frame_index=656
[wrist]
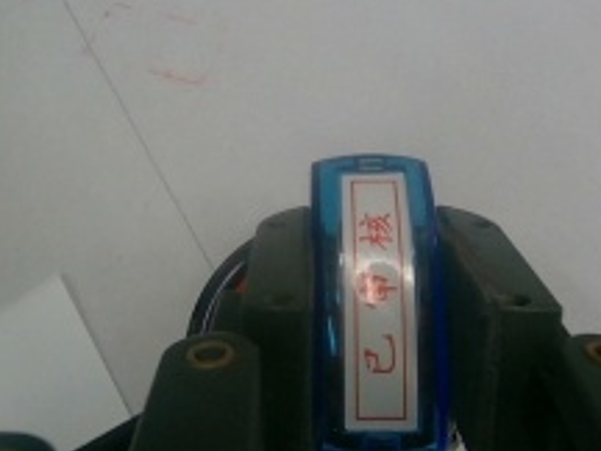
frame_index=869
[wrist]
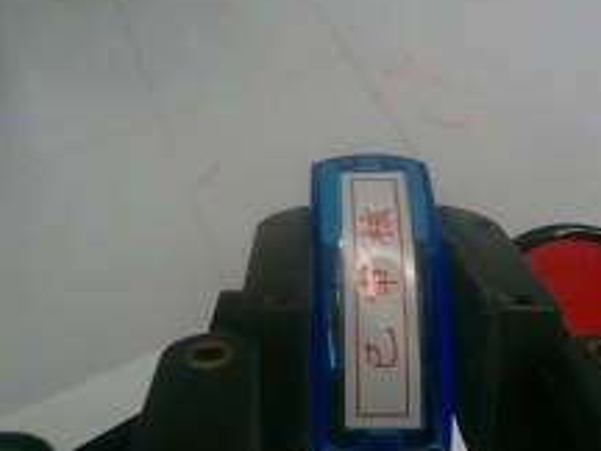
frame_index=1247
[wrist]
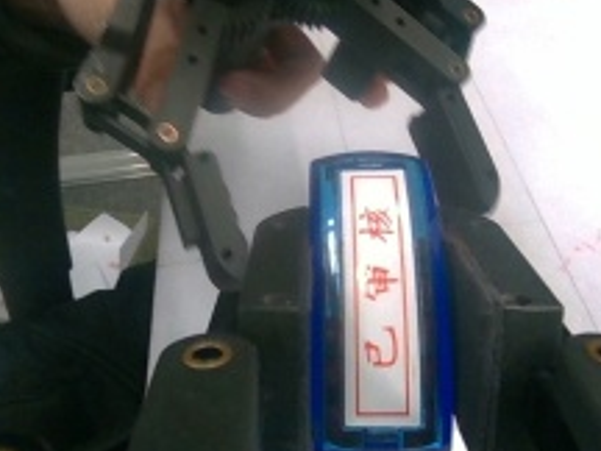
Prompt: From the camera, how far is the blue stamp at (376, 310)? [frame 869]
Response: 8.2cm

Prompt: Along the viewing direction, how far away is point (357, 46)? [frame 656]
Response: 19.3cm

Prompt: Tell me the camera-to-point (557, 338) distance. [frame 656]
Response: 7.3cm

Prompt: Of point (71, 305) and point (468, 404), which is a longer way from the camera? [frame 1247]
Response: Point (71, 305)

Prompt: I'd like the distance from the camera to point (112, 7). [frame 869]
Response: 32.0cm

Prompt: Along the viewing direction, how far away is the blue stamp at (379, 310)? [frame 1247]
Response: 8.5cm

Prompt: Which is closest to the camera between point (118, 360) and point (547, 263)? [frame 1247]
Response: Point (547, 263)

